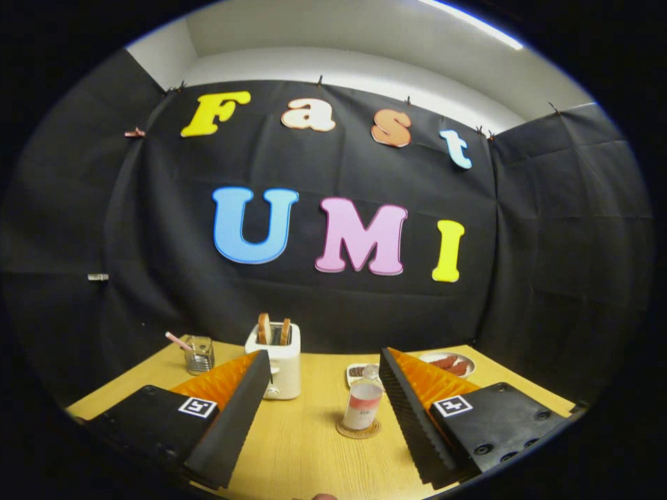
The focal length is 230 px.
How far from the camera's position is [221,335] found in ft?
2.227

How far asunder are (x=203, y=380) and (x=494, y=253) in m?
1.321

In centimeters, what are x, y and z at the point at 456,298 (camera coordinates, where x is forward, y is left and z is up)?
(92.5, -57.3, -25.0)

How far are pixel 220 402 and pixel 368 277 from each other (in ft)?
2.510

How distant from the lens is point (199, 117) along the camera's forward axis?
682 mm

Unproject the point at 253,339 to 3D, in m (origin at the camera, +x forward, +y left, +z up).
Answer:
(0.441, 0.176, -0.225)

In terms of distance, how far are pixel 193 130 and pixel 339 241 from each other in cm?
80.7

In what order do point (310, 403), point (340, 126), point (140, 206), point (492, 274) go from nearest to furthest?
point (310, 403) → point (140, 206) → point (340, 126) → point (492, 274)

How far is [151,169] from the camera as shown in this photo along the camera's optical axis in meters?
0.629

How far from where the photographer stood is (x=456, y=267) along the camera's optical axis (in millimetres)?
926

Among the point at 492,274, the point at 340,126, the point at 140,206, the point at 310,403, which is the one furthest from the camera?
the point at 492,274

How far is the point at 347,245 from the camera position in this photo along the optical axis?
79.7cm

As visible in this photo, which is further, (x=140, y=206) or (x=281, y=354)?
(x=140, y=206)

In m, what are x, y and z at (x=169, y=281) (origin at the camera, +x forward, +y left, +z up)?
(0.647, 0.577, -0.121)

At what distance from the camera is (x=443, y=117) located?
995mm

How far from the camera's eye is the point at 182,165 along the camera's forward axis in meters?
0.667

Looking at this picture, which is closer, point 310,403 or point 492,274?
point 310,403

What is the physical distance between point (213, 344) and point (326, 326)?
0.410 meters

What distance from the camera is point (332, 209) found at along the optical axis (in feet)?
2.593

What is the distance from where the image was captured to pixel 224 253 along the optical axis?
2.296 feet

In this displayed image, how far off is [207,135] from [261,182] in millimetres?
356

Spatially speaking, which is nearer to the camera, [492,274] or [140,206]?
[140,206]

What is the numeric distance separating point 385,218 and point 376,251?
0.148 metres
